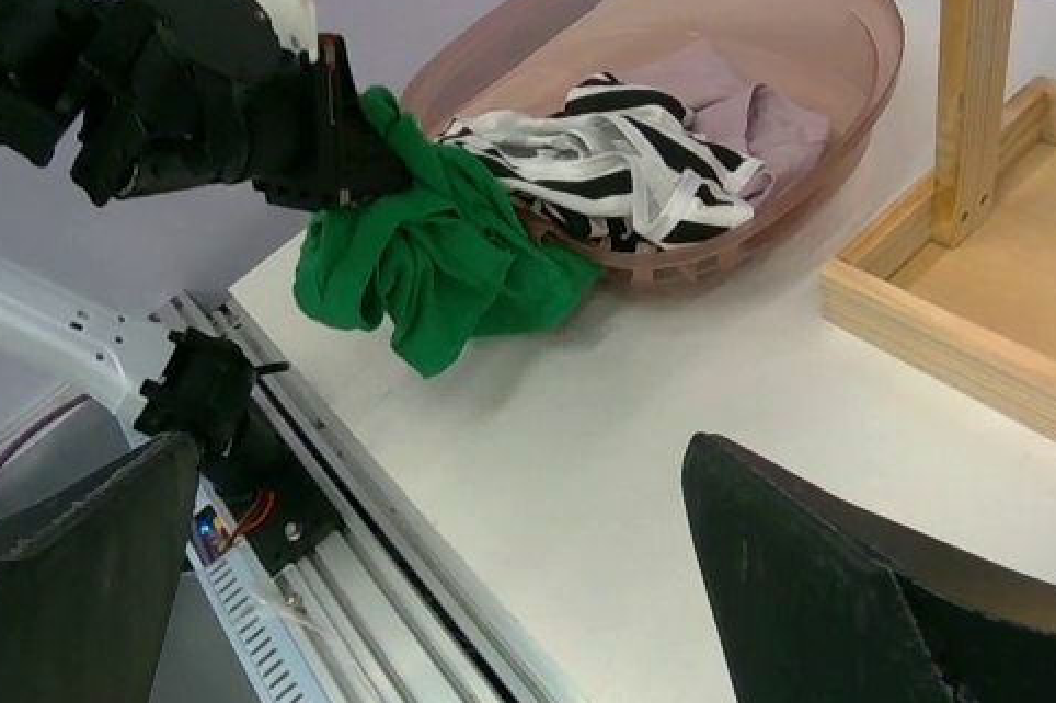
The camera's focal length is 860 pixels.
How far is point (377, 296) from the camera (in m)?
0.563
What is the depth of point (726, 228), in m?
0.574
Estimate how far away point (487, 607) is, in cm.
57.2
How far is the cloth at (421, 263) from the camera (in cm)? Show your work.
True size ≈ 13.4 cm
Edge pixels: (371, 330), (489, 175)
Apparent size = √((489 - 371)² + (330 - 175)²) = 195 px
Depth = focal length × true size / apparent size = 860 × 13.4 / 195 = 59.1 cm
